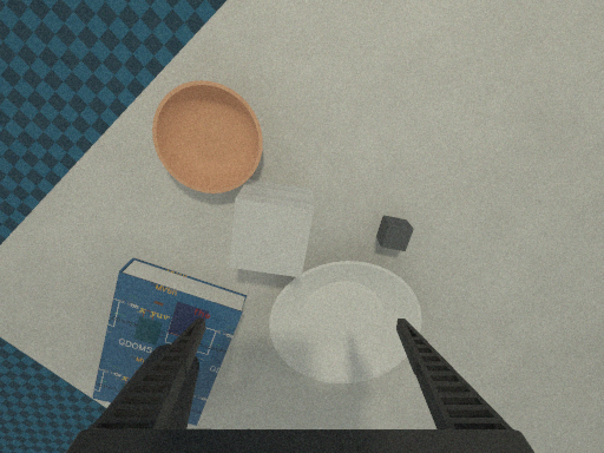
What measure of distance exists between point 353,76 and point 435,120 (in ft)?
0.265

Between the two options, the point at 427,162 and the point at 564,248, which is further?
the point at 564,248

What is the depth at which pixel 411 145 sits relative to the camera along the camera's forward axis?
0.287m

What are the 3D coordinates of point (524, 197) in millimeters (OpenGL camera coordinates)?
(208, 27, -304)

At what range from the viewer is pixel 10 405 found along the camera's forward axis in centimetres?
171.2

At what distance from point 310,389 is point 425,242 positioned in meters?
0.230

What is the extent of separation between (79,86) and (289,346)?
1228mm

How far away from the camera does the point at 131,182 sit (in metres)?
0.301

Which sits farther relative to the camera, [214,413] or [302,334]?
[214,413]

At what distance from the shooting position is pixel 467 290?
13.55 inches

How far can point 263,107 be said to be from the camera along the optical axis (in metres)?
0.275

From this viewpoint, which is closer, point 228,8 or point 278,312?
point 228,8

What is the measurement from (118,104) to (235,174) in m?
1.098

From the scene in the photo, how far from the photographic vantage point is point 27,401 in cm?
170.1

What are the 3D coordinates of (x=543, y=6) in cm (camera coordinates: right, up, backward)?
(18.3, 16.7, -24.6)

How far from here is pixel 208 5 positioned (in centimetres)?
102.0

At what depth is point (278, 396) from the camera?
1.333 feet

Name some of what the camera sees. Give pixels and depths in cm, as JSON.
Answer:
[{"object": "plate", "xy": [342, 321], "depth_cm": 35.6}, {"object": "book", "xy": [158, 320], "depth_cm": 32.7}, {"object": "block", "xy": [394, 232], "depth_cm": 29.3}, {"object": "cube", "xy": [271, 228], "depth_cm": 25.3}, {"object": "bowl", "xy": [207, 137], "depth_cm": 28.1}]
